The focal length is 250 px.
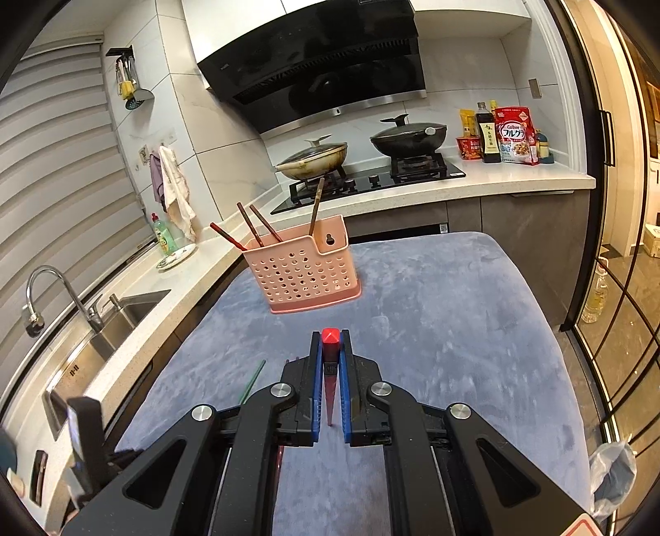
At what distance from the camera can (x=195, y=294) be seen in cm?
61.8

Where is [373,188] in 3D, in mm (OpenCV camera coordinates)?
(149, -320, 874)

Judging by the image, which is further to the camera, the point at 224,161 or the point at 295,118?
the point at 295,118

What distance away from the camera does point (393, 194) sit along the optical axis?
0.77m

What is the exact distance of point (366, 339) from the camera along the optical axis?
0.38 m

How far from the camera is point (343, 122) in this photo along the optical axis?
3.769ft

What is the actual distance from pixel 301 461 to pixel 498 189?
2.775 feet

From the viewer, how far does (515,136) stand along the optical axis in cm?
72.4

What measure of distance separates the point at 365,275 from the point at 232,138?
0.97m

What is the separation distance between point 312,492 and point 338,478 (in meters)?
0.04

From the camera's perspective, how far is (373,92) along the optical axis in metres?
0.96

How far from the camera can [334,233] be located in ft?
1.52

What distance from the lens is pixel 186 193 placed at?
0.89m

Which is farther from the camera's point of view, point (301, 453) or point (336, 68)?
point (336, 68)

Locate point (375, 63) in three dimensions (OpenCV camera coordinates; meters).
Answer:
(0.190, -0.930, 0.813)

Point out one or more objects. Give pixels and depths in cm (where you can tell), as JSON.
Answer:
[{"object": "red chopstick", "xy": [330, 336]}, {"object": "pink perforated basket", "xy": [303, 272], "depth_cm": 44.7}, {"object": "glass door", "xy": [619, 289]}, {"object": "tap", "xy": [93, 317]}]

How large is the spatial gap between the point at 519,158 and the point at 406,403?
114.0cm

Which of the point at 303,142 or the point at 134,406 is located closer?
the point at 134,406
